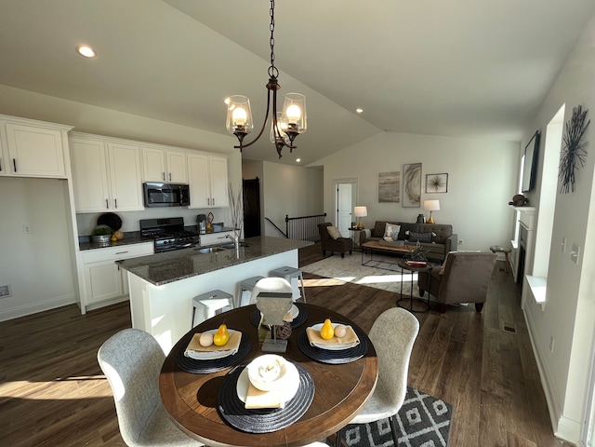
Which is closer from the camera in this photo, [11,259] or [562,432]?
[562,432]

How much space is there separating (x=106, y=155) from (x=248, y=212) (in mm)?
4394

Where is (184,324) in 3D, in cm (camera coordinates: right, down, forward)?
(-104, 93, 239)

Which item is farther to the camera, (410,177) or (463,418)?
(410,177)

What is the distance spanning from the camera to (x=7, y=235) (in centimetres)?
318

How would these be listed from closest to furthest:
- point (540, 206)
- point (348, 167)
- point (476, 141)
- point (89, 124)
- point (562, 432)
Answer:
1. point (562, 432)
2. point (540, 206)
3. point (89, 124)
4. point (476, 141)
5. point (348, 167)

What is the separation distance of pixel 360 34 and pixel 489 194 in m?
5.23

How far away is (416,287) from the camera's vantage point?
4293mm

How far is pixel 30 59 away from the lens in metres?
2.67

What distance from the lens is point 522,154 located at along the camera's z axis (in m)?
4.84

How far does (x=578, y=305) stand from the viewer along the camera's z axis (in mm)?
1536

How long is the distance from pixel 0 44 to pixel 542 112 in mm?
5756

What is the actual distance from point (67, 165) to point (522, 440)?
4947 millimetres

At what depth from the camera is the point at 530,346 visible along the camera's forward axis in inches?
102

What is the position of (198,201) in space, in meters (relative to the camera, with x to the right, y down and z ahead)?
(-1.83, -0.40, 4.78)

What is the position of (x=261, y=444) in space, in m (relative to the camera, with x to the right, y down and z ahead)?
(-0.12, 0.72, 0.84)

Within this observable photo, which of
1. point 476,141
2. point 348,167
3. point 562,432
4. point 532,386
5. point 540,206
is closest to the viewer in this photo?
point 562,432

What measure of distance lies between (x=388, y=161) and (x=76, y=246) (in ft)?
22.3

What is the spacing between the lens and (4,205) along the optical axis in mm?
3145

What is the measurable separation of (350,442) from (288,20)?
3234 mm

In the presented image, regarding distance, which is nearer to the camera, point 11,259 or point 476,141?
point 11,259

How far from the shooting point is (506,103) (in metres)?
3.17

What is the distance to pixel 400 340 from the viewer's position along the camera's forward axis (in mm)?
1469
